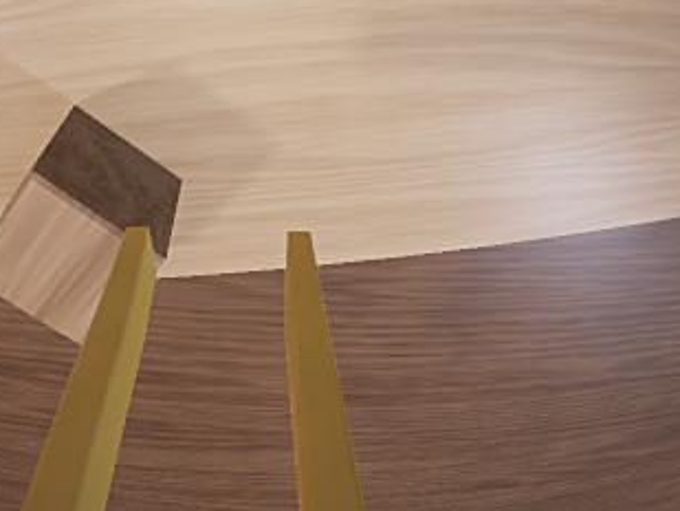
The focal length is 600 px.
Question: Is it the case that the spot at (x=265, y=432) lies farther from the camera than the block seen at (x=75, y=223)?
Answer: yes

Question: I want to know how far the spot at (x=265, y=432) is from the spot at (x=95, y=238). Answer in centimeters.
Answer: That's roughly 16.2 centimeters.

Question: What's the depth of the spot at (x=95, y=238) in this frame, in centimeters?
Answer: The camera is 14.7 centimeters from the spot at (x=95, y=238).

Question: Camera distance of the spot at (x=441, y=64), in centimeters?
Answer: Roughly 17.8 centimeters.

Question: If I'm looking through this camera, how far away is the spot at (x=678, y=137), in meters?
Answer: 0.206 meters or so.

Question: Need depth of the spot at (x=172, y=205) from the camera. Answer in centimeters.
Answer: It's 17.5 centimeters away.

